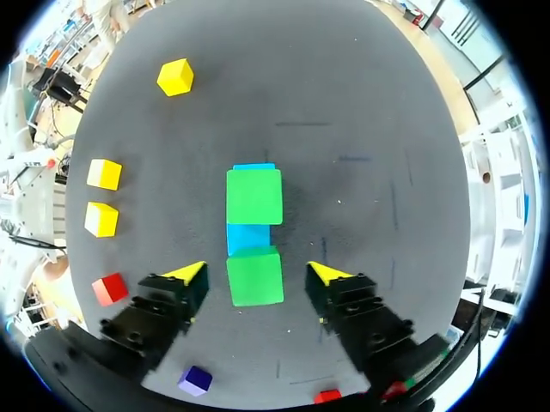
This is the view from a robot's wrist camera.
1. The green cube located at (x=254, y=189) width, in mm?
I'd put it at 30 mm.
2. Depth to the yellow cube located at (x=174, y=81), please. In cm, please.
The yellow cube located at (x=174, y=81) sits about 14.6 cm away.
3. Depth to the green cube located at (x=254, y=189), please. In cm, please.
It's about 9.8 cm away.
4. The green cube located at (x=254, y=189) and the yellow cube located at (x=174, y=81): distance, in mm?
Approximately 158 mm.
